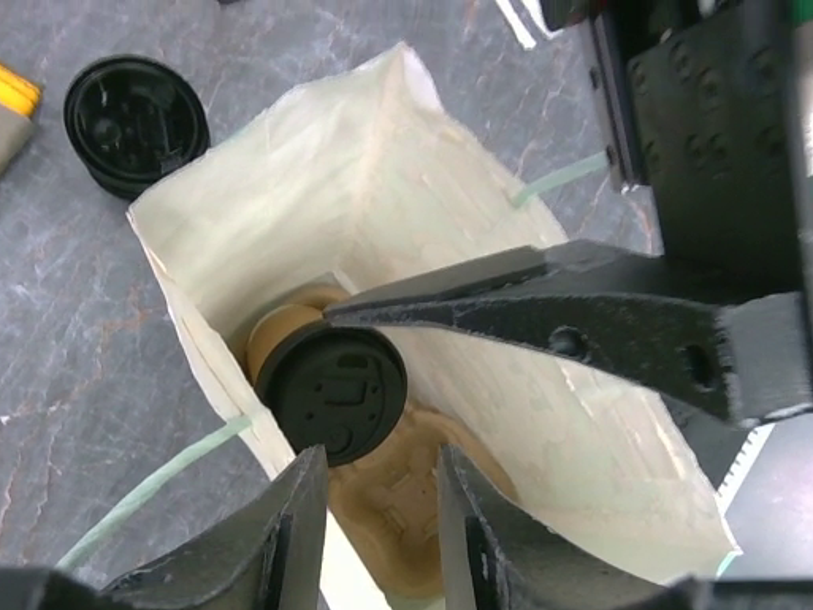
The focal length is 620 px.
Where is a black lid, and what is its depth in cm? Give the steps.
Position in the image: (133, 114)
Edge pixels: (78, 154), (186, 83)
Apparent size = sqrt((186 - 78)^2 + (154 - 83)^2) = 129 px
Physical size: about 8.8 cm
Depth = focal length * physical size / apparent size = 620 * 8.8 / 129 = 42.3 cm
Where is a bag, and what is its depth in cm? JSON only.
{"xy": [355, 189], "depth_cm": 30.0}
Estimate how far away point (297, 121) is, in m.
0.217
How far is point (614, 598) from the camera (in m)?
0.065
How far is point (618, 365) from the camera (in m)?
0.121
